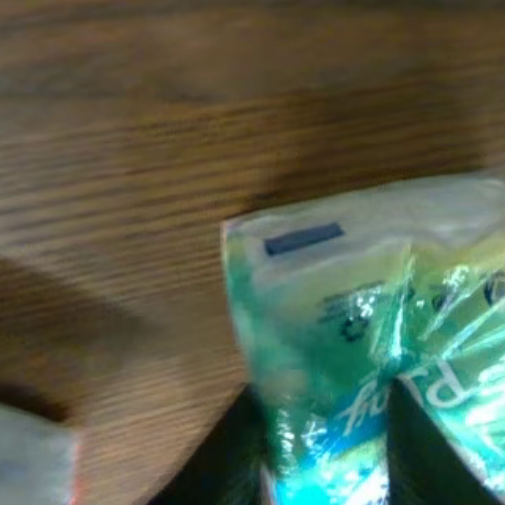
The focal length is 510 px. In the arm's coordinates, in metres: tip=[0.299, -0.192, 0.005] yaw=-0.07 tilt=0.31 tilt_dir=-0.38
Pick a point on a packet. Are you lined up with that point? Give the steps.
Packet: pixel (387, 277)
Going straight down, the gripper lands at: (323, 406)
Error right in the image ≈ 0.007 m
Error up in the image ≈ 0.034 m
Image right, in the arm's axes = (cos(yaw), sin(yaw)) = (cos(-0.07), sin(-0.07)) = (0.998, -0.070)
Image up, in the arm's axes = (-sin(yaw), cos(yaw)) = (0.070, 0.998)
Move = error right · image right + error up · image up = 0.007 · (0.998, -0.070) + 0.034 · (0.070, 0.998) = (0.009, 0.033) m
Target = tip + move = (0.299, -0.192) + (0.009, 0.033) = (0.308, -0.159) m
Distance to move = √(0.009² + 0.033²) = 0.034 m
Lined up (within 0.02 m)? 0.034 ≥ 0.02, so no
